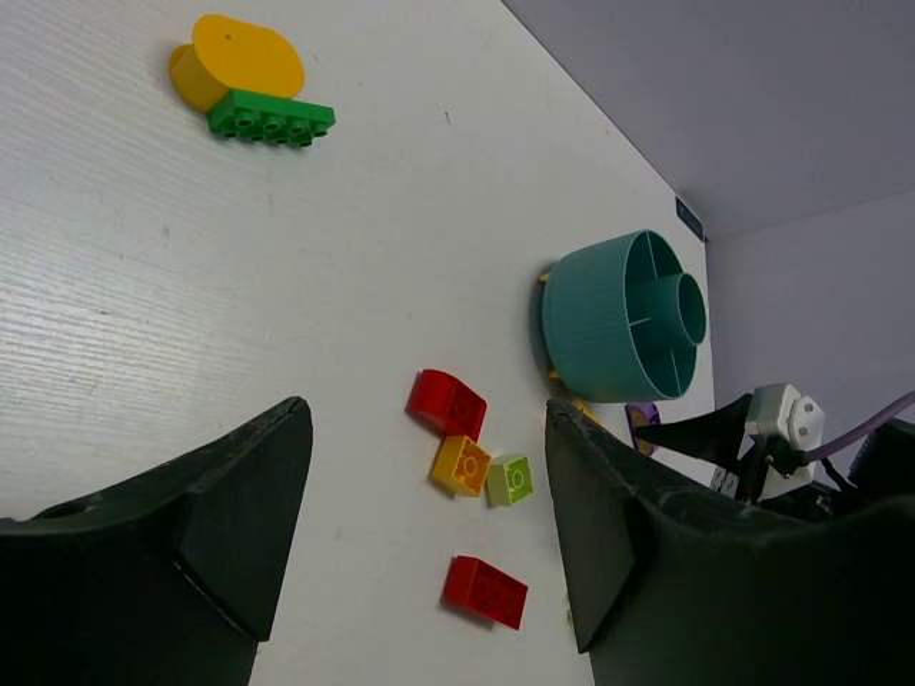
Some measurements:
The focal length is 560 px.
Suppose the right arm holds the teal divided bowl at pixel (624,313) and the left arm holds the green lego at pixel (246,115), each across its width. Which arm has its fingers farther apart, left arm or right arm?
right arm
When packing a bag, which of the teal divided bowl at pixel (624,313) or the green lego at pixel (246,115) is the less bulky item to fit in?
the green lego
